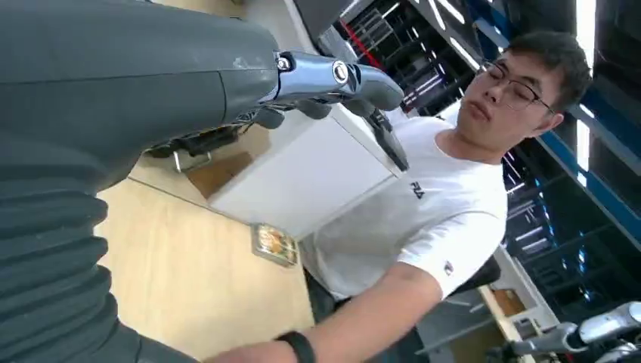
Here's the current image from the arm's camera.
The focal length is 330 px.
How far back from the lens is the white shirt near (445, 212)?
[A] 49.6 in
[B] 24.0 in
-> B
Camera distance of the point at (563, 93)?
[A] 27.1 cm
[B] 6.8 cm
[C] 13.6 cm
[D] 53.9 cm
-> D
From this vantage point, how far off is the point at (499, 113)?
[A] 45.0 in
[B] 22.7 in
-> B
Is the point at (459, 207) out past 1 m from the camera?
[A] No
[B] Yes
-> A
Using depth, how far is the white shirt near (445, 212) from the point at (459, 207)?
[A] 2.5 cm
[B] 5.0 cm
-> A
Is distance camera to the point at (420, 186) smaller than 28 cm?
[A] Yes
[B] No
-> B
